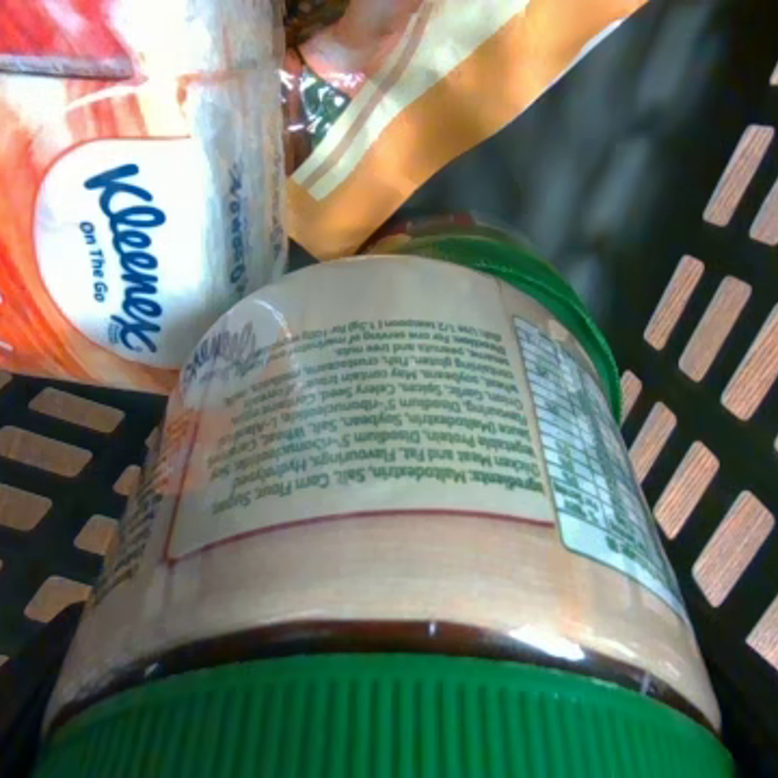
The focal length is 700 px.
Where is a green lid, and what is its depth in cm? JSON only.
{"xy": [333, 714], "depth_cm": 5.3}
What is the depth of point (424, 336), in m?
0.084
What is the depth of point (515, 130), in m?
0.203
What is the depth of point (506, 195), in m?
0.209
